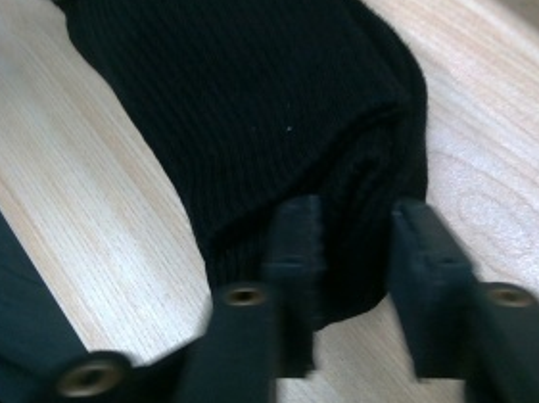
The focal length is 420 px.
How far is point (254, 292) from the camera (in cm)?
7.1
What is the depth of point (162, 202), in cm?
15.3
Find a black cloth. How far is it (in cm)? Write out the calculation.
Location: (263, 75)
Edge pixels: (170, 177), (403, 44)
Size in pixels = √((403 - 170)² + (177 - 44)²) = 268 px
True size ≈ 8.0 cm
Distance = focal length · true size / size in pixels = 420 · 8.0 / 268 = 12.5 cm
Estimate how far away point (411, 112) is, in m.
0.111
